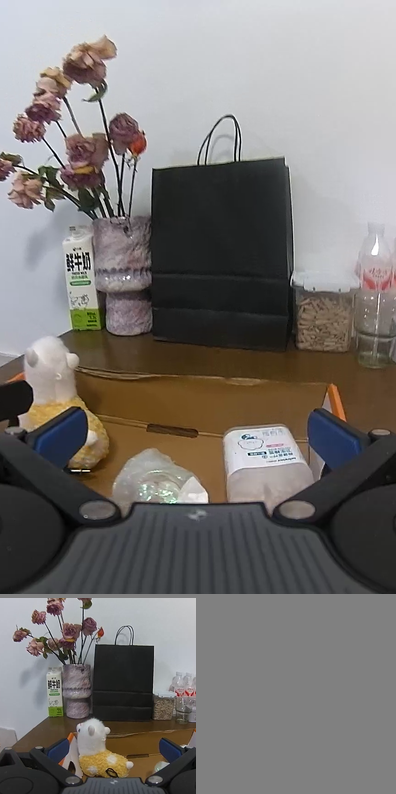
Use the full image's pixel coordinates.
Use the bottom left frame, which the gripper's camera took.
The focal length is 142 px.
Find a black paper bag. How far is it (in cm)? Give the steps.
Location: (123, 683)
Opposite edges: (93, 672), (153, 674)
Size in the image = √((153 − 93)² + (674 − 672)²) = 60 px
Physical size ≈ 24.8 cm
Distance from the camera = focal length × physical size ÷ size in the image = 142 × 24.8 ÷ 60 = 58.7 cm
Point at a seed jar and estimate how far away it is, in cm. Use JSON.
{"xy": [163, 706], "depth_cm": 60.3}
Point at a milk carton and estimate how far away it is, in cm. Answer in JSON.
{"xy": [55, 694], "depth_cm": 61.2}
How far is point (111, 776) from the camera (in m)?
0.231
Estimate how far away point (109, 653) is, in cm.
56.3
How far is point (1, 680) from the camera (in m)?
0.697
